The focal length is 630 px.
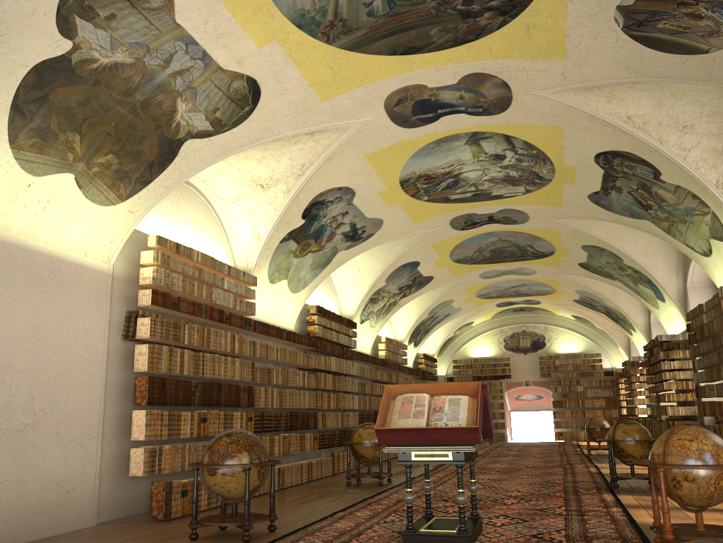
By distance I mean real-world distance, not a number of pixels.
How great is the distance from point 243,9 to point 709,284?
53.6 feet

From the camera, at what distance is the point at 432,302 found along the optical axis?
28.5m

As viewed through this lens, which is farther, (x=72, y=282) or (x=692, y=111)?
(x=692, y=111)

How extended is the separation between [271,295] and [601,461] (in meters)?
12.2

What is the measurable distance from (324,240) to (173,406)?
6.39m

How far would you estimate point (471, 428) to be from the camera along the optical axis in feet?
23.8

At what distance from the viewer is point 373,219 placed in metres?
17.3

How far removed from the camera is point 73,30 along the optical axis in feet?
25.6

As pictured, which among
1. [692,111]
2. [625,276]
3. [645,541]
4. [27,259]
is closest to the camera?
[645,541]

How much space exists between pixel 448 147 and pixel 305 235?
13.8 feet

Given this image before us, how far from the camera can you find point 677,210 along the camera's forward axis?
13.9 metres

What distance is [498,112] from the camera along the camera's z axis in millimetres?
12472

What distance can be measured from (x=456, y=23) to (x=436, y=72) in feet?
4.69

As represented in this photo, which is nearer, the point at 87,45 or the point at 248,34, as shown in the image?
the point at 87,45

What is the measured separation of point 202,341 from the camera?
39.9 feet

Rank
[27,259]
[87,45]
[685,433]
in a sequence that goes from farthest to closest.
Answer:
[27,259], [87,45], [685,433]

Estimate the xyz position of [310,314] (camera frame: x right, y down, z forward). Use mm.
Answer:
(-1524, 899, 18635)

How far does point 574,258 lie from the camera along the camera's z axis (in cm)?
2276

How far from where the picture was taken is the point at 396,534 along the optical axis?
8.36 metres

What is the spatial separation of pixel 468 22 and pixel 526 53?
1.26 m

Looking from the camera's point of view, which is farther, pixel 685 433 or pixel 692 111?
pixel 692 111

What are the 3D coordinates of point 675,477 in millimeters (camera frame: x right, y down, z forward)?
(3460, 2131, 6901)

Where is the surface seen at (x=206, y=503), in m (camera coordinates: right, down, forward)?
(-2.73, 3.87, 11.04)
